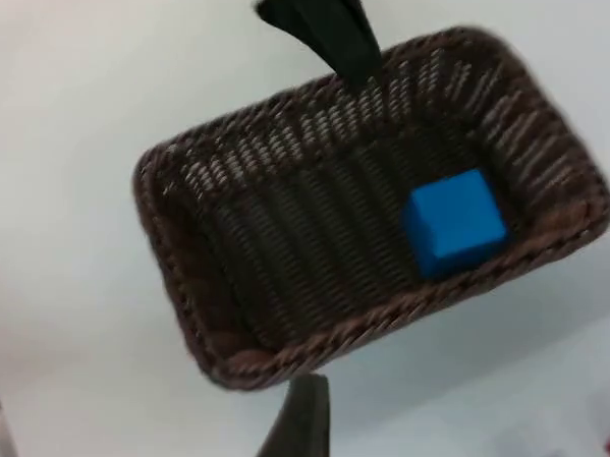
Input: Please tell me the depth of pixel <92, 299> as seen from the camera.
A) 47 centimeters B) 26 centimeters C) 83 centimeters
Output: A
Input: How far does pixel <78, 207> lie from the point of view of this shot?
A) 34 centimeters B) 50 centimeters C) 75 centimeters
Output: B
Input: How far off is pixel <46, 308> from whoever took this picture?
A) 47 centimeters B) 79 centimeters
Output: A
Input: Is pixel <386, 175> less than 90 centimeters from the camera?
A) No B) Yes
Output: B
